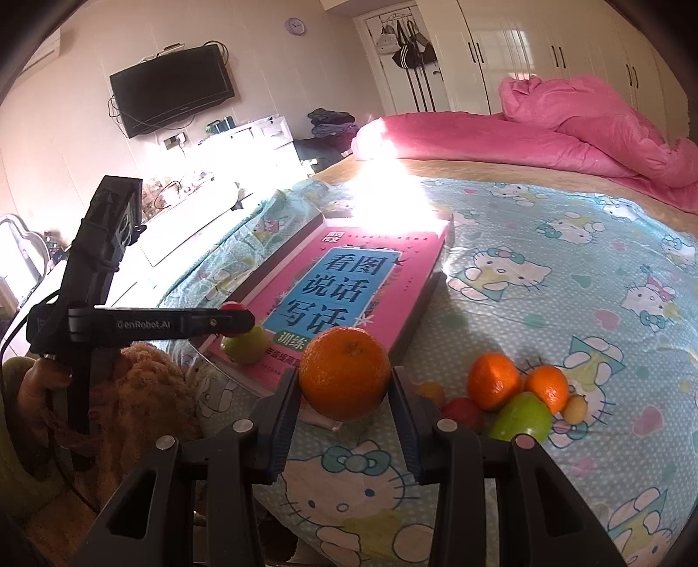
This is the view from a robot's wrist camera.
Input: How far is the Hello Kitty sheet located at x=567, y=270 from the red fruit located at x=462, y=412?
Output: 0.225 m
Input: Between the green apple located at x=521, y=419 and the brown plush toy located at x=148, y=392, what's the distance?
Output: 0.315 m
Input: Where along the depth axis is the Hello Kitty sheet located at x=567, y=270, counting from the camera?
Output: 0.232 m
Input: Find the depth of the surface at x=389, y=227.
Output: 0.384 m
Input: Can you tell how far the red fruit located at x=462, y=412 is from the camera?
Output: 0.160 m
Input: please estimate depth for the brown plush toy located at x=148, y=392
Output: 0.206 m
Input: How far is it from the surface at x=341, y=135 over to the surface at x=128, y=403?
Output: 2.230 m
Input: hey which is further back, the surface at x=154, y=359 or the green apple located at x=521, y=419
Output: the surface at x=154, y=359
